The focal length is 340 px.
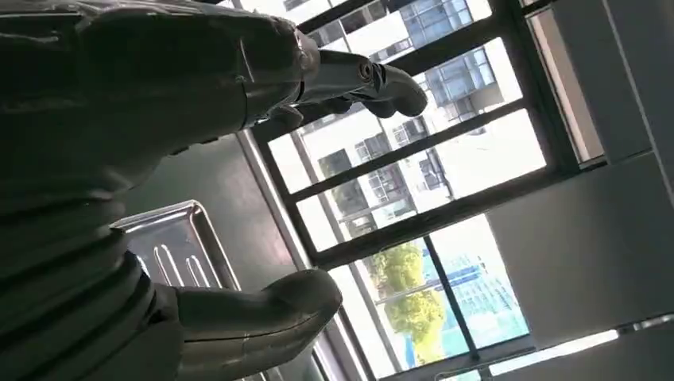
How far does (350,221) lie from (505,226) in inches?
46.09

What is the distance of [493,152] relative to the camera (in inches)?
98.95

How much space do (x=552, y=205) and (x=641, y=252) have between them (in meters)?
0.610

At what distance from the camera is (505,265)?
2.425 metres

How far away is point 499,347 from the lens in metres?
2.632

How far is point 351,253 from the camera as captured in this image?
9.332 ft

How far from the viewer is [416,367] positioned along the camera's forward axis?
2.859m

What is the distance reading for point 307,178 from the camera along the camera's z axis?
2.836m

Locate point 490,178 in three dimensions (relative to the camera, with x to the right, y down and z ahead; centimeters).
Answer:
(110.7, -10.6, 253.9)

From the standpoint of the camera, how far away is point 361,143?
2.726 m

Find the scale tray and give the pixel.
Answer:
[179,247]

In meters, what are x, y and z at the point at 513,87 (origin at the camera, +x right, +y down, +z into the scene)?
(1.228, -0.753, 2.426)

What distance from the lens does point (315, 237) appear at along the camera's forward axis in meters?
2.911

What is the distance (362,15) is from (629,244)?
8.040 ft

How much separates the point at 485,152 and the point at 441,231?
27.23 inches

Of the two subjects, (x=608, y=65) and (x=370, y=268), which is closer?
(x=608, y=65)
